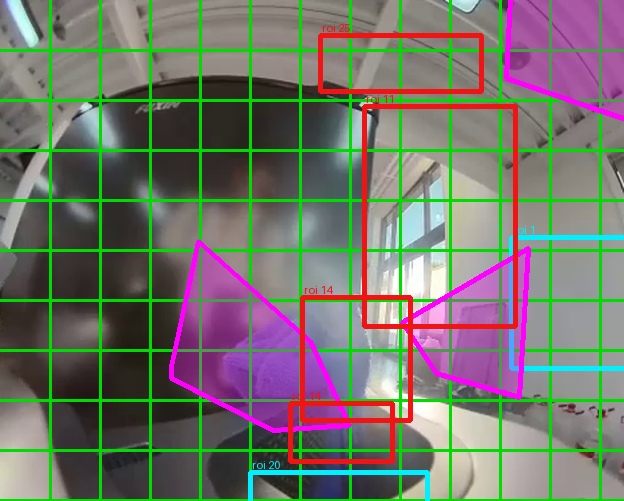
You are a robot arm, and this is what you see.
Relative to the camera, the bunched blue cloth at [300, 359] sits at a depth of 93 mm.
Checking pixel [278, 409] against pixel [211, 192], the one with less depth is pixel [278, 409].
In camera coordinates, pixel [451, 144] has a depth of 1664 mm.
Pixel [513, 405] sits 944 mm from the camera.
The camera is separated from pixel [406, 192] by 5377 mm.
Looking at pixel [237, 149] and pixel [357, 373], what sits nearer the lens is pixel [357, 373].
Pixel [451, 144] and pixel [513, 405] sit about 2669 mm from each other.
